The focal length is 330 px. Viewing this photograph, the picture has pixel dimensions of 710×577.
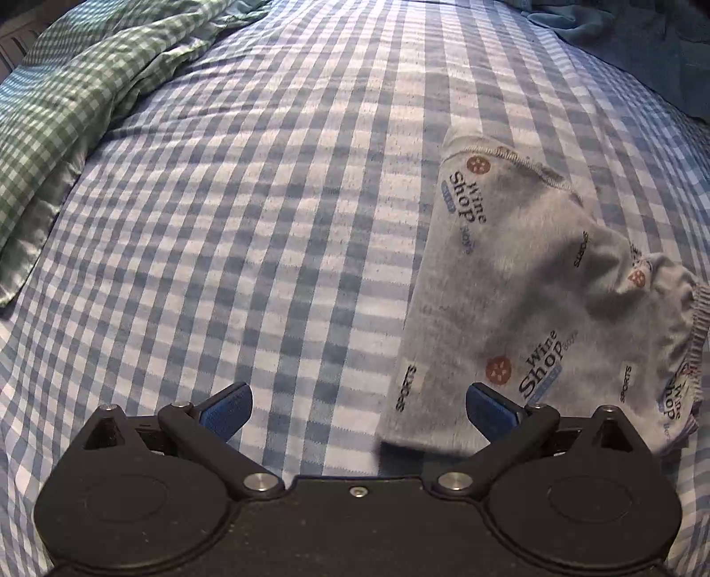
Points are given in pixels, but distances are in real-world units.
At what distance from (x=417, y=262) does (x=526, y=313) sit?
8.4 centimetres

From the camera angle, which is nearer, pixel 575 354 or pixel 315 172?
pixel 575 354

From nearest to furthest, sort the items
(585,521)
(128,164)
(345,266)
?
(585,521), (345,266), (128,164)

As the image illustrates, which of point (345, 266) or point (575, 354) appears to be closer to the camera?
point (575, 354)

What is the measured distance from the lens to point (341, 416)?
7.62 inches

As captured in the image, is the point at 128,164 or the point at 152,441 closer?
the point at 152,441

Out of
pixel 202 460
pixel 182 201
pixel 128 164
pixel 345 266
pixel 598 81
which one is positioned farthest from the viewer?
pixel 598 81

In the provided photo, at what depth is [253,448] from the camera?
18.8cm

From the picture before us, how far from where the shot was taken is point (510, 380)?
7.03 inches

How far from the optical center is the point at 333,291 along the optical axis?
0.736ft

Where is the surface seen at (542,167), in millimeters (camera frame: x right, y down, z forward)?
(136, -103, 204)

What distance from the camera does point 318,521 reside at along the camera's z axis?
0.05 m

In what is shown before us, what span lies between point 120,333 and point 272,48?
0.42m

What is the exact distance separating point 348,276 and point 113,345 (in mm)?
199

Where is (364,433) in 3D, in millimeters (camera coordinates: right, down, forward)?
(3, 76, 189)

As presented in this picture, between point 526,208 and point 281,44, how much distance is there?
42.3cm

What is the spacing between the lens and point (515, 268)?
180 millimetres

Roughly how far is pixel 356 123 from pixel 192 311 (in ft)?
0.73

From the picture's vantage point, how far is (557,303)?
18.4cm

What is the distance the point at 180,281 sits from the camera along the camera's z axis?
0.764 feet

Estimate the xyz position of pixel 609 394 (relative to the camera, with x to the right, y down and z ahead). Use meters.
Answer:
(0.173, 0.061, 0.176)

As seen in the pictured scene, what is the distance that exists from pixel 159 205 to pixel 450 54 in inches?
16.13

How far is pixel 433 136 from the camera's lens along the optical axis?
0.28 meters
